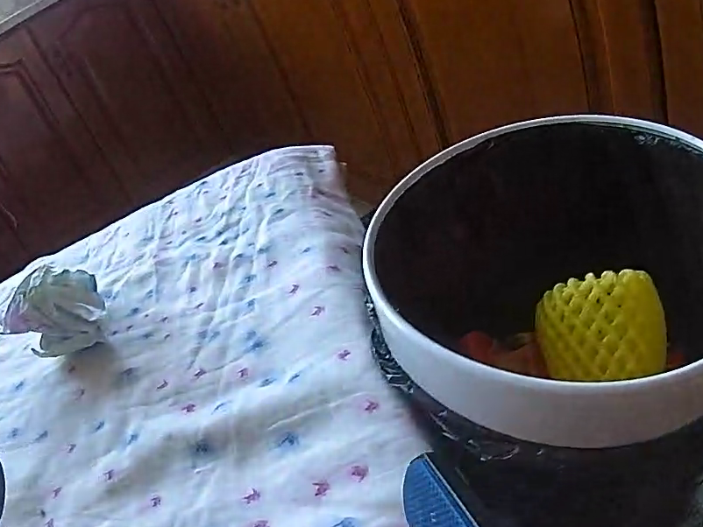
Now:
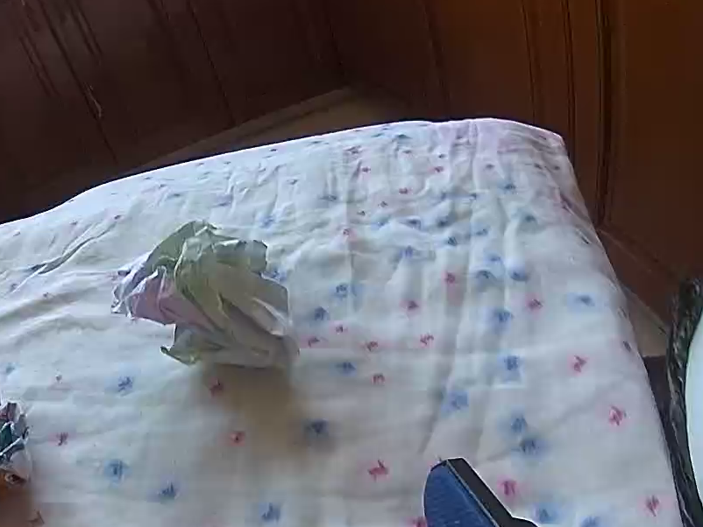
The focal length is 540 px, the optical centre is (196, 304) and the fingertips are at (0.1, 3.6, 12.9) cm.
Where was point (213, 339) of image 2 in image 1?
[57, 333]
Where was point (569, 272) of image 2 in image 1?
[299, 237]
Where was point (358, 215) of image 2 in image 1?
[165, 245]
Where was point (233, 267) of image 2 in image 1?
[66, 287]
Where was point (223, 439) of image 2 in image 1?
[73, 396]
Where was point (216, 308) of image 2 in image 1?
[51, 311]
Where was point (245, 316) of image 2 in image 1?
[71, 313]
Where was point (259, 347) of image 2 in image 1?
[82, 330]
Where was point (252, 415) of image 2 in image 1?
[90, 377]
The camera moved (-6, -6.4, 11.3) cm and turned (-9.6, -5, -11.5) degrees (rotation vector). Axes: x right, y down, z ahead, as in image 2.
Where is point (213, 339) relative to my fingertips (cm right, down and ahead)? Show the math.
Match in image 1: (57, 333)
Lens distortion: small
Corrected for the turn = (57, 333) rotated by (9.6, 5, 11.5) degrees = (111, 220)
Shift in y = 220 - 339 = -119 px
Pixels from centre = 220 - 304 = -84 px
Depth = (focal length · move down - pixels from centre · move ahead) / shift = (540 · (-6.4) - (-84) · 11.3) / (-119) = (-3456 - (-949.2)) / (-119) = -2506.8 / (-119) = 21.1 cm
Right of the camera = (x - centre x) · depth / focal length = (213 - 196) · 21.1 / 540 = 0.7 cm
Down from the camera = (y - centre y) · depth / focal length = (339 - 304) · 21.1 / 540 = 1.4 cm
From the fingertips = (right, down, depth) - fingertips = (0.7, 1.4, 21.1) - (0.1, 3.6, 12.9) = (0.6, -2.2, 8.2) cm
Between the fingers? no
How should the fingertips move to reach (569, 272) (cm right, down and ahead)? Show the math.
Match in image 1: (299, 237)
Lens distortion: too large to triangulate
Depth by eye ≈ 19.7 cm
Right of the camera ≈ 16.5 cm
Down from the camera ≈ -1.4 cm
From the fingertips = (right, down, depth) - fingertips = (16.5, -1.4, 19.7) - (0.1, 3.6, 12.9) = (16.4, -5.0, 6.8) cm
Between the fingers? no
